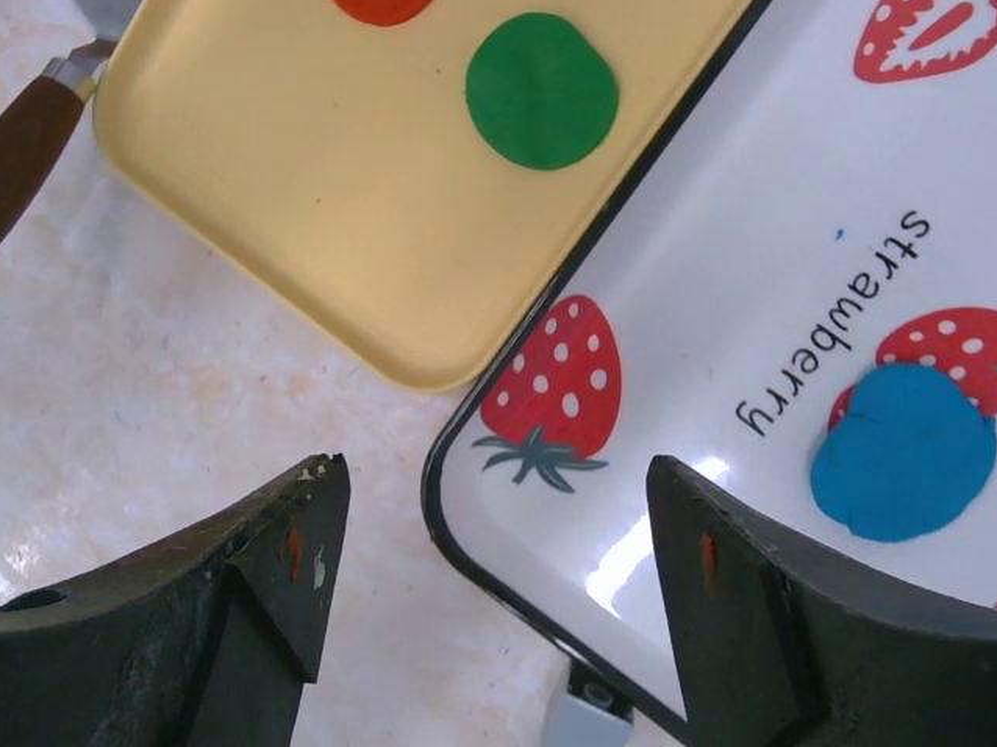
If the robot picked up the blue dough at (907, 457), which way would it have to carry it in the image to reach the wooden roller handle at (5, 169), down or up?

up

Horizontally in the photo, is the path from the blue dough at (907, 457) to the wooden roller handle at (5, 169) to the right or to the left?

left

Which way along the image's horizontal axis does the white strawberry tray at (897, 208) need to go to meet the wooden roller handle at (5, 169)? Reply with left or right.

left

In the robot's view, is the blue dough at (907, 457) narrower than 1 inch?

no

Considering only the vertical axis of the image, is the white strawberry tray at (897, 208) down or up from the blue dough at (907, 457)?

up

